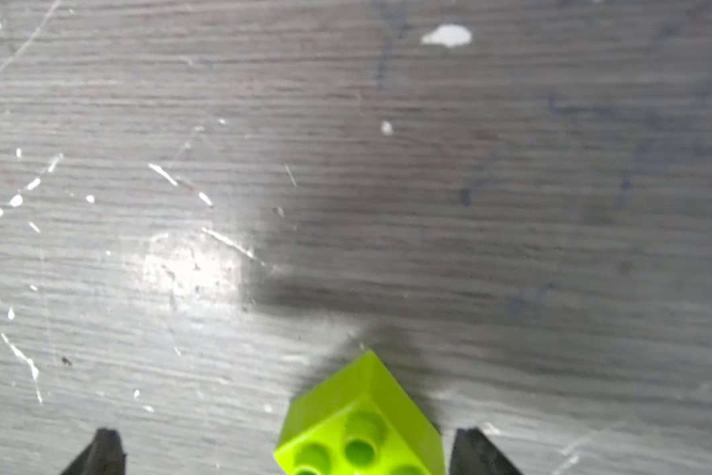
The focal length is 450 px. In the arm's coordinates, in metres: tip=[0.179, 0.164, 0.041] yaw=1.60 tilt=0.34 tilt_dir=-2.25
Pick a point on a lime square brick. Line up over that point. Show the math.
Lime square brick: pixel (361, 457)
Spot straight below the gripper: (321, 398)
Offset right in the image ≈ 0.012 m
Offset up in the image ≈ -0.007 m
Image right, in the arm's axes = (cos(yaw), sin(yaw)) = (cos(1.60), sin(1.60)) = (-0.029, 1.000)
Image up, in the arm's axes = (-sin(yaw), cos(yaw)) = (-1.000, -0.029)
Move = offset right × image right + offset up × image up = 0.012 × (-0.029, 1.000) + (-0.007) × (-1.000, -0.029) = (0.007, 0.012) m
Goal = tip + move = (0.179, 0.164) + (0.007, 0.012) = (0.186, 0.176) m
Distance to move = √(0.007² + 0.012²) = 0.014 m
Lined up to begin with (within 0.02 m)? 0.014 < 0.02, so yes
